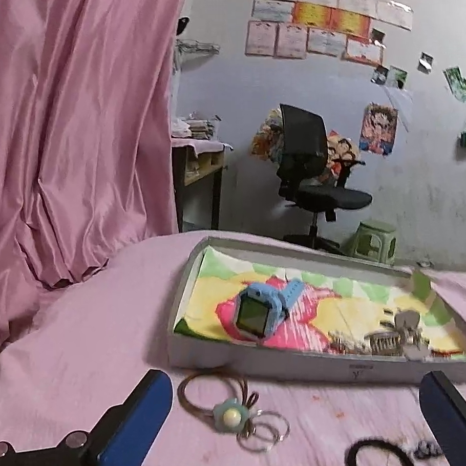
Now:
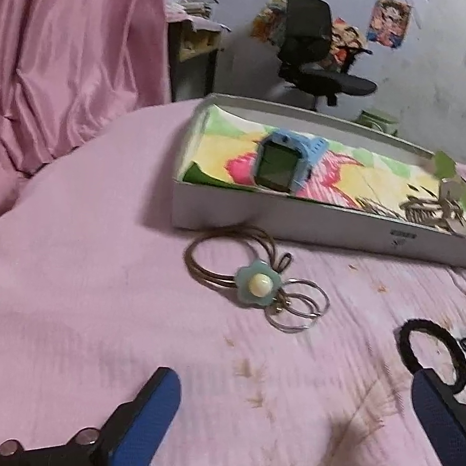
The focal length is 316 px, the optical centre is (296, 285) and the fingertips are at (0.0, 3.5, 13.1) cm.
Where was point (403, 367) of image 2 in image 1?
out of view
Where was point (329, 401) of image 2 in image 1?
out of view
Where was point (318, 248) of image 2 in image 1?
[288, 382]
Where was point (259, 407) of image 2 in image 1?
out of view
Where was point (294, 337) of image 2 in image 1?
[257, 456]
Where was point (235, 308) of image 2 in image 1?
[213, 433]
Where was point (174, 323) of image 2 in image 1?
[165, 442]
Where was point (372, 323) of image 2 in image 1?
[324, 445]
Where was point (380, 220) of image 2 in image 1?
[338, 359]
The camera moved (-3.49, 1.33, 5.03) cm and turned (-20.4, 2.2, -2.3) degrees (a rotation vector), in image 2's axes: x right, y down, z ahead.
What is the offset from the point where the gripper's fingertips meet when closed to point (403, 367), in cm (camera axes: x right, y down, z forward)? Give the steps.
In image 1: out of view, so can't triangulate
Depth: about 15.7 cm
Right of the camera: about 5.7 cm
Down from the camera: about 4.4 cm
Offset = (right, down, depth) - fingertips = (5.7, 4.4, 15.7) - (0.0, 3.5, 13.1) = (5.7, 0.9, 2.6) cm
Between the fingers? no
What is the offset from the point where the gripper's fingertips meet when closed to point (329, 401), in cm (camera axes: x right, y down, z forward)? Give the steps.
In image 1: out of view, so can't triangulate
Depth: about 13.1 cm
Right of the camera: about 1.4 cm
Down from the camera: about 5.1 cm
Offset = (right, down, depth) - fingertips = (1.4, 5.1, 13.1) - (0.0, 3.5, 13.1) = (1.4, 1.6, 0.0) cm
Between the fingers? maybe
